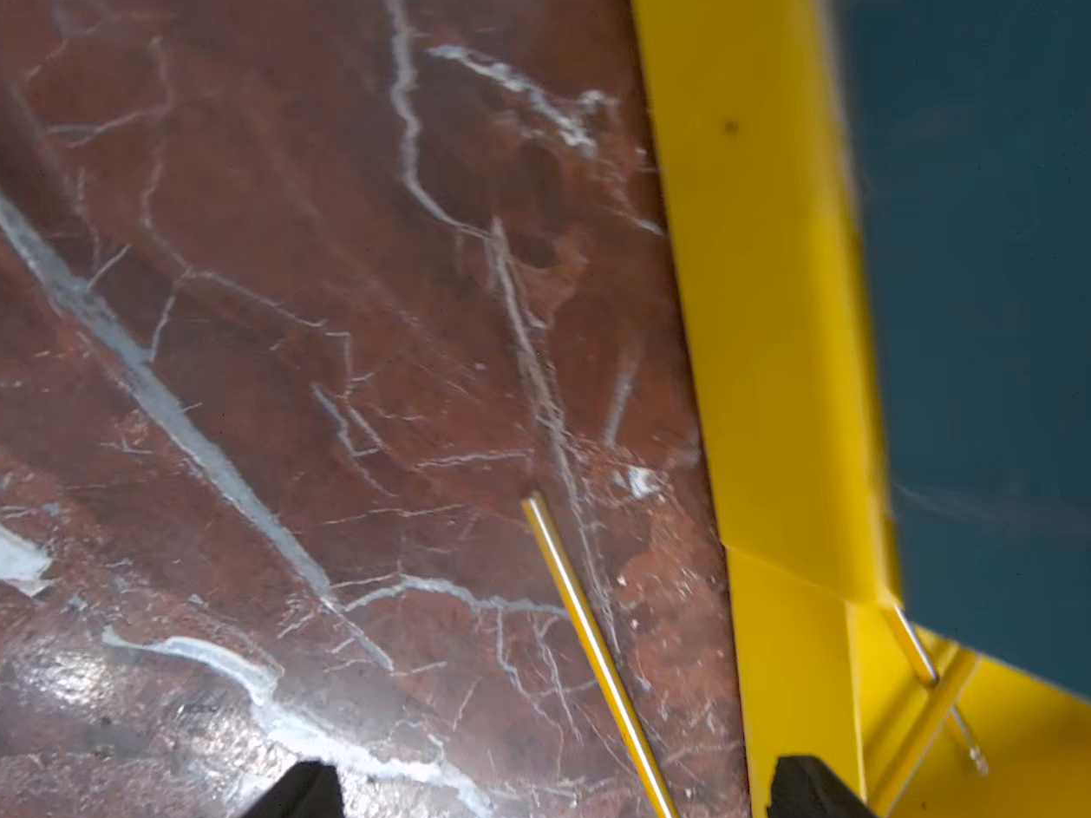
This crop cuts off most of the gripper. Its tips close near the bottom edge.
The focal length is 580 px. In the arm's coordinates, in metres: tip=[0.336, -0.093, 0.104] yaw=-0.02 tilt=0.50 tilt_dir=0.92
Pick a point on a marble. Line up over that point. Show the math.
Marble: at (203, 271)
Where the gripper would land: (463, 606)
Gap right in the picture ≈ -0.070 m
Gap up in the picture ≈ 0.094 m
Picture right, in the arm's axes = (cos(yaw), sin(yaw)) = (cos(-0.02), sin(-0.02)) = (1.000, -0.020)
Picture up, in the arm's axes = (-sin(yaw), cos(yaw)) = (0.020, 1.000)
Move = gap right * picture right + gap up * picture up = -0.070 * (1.000, -0.020) + 0.094 * (0.020, 1.000) = (-0.068, 0.095) m
Goal = tip + move = (0.336, -0.093) + (-0.068, 0.095) = (0.268, 0.002) m
Distance to move = sqrt((-0.068)^2 + 0.095^2) = 0.117 m
Lined up before the move (within 0.02 m)? 0.117 >= 0.02, so no
